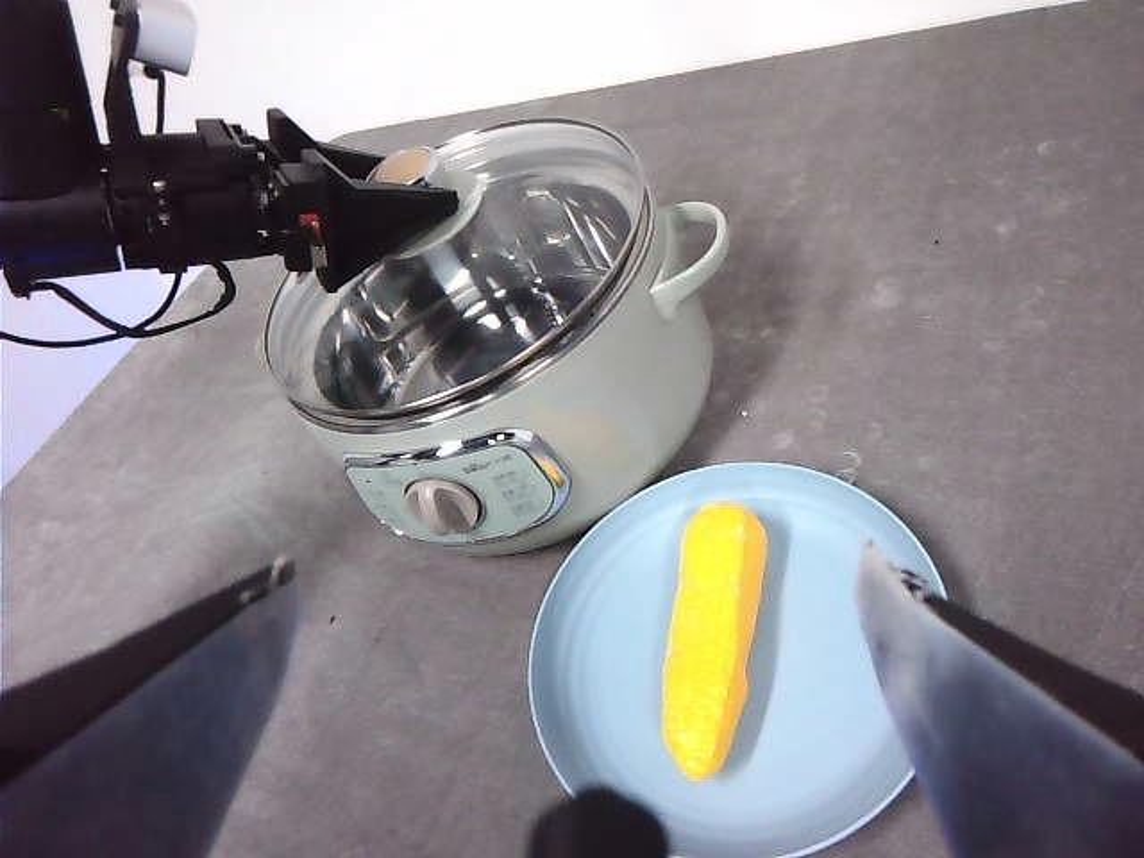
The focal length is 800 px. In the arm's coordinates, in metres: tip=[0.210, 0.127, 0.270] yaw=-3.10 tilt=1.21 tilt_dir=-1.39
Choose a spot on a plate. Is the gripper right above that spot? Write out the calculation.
Plate: pixel (590, 689)
Going straight down, the gripper lands: below the picture
Gap right in the picture ≈ -0.083 m
Gap up in the picture ≈ 0.124 m
Picture right, in the arm's axes = (cos(yaw), sin(yaw)) = (cos(-3.10), sin(-3.10)) = (-0.999, -0.042)
Picture up, in the arm's axes = (-sin(yaw), cos(yaw)) = (0.042, -0.999)
Move = gap right · picture right + gap up · picture up = -0.083 · (-0.999, -0.042) + 0.124 · (0.042, -0.999) = (0.088, -0.120) m
Goal = tip + move = (0.210, 0.127) + (0.088, -0.120) = (0.298, 0.007) m
Length of the move = √(0.088² + (-0.120)²) = 0.149 m
Lined up (within 0.02 m)? 0.149 ≥ 0.02, so no
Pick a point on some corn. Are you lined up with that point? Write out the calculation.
Corn: pixel (715, 637)
Going straight down, the gripper lands: below the picture
Gap right in the picture ≈ -0.012 m
Gap up in the picture ≈ 0.120 m
Picture right, in the arm's axes = (cos(yaw), sin(yaw)) = (cos(-3.10), sin(-3.10)) = (-0.999, -0.042)
Picture up, in the arm's axes = (-sin(yaw), cos(yaw)) = (0.042, -0.999)
Move = gap right · picture right + gap up · picture up = -0.012 · (-0.999, -0.042) + 0.120 · (0.042, -0.999) = (0.017, -0.119) m
Goal = tip + move = (0.210, 0.127) + (0.017, -0.119) = (0.227, 0.008) m
Length of the move = √(0.017² + (-0.119)²) = 0.120 m
Lined up (within 0.02 m)? 0.120 ≥ 0.02, so no
